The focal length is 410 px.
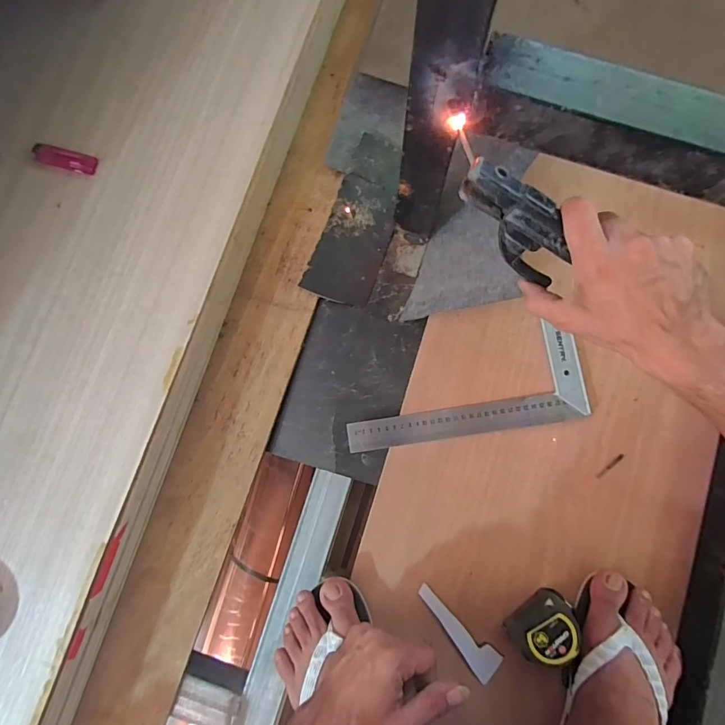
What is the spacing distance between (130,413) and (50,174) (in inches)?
12.32

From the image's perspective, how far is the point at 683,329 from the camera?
30.5cm

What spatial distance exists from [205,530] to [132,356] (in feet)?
0.784

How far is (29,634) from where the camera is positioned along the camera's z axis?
17.19 inches

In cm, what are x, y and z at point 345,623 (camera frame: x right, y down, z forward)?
(-1.9, 29.7, 46.2)

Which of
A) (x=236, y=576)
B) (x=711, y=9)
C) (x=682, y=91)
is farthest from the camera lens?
(x=236, y=576)

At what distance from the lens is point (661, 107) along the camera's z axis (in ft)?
0.995

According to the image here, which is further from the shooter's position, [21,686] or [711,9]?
[711,9]

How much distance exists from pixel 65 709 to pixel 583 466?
67.6 cm

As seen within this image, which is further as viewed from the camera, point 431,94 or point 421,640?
point 421,640

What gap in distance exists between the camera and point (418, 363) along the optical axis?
1.774ft

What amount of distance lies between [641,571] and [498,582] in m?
0.180

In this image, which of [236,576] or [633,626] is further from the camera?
[236,576]

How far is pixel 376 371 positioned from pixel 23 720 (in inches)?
20.97

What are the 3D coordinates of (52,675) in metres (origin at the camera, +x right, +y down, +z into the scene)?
(-0.326, 0.330, 0.429)

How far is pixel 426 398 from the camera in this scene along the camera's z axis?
0.529 meters

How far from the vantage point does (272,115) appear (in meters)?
0.526

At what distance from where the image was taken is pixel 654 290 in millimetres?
305

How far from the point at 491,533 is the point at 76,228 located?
2.075ft

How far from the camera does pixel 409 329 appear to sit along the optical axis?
22.11 inches

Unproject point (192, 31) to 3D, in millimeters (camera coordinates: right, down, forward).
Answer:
(-220, -430, 528)

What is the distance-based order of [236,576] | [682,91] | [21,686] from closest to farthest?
[682,91] < [21,686] < [236,576]

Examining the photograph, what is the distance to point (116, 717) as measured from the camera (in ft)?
1.612
